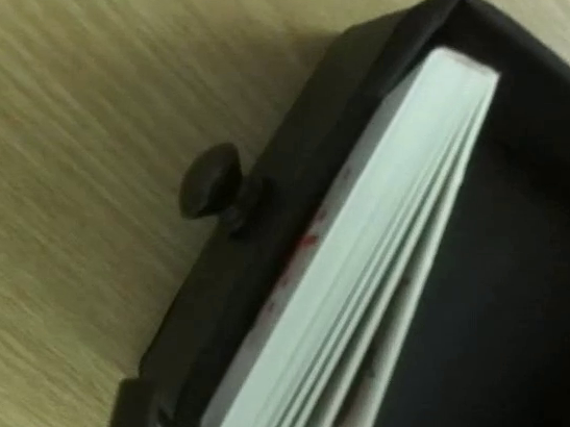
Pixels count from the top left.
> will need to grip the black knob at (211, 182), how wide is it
Around 1.7 centimetres
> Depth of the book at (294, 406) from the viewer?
Around 14.9 centimetres
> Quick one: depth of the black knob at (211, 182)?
Around 20.0 centimetres
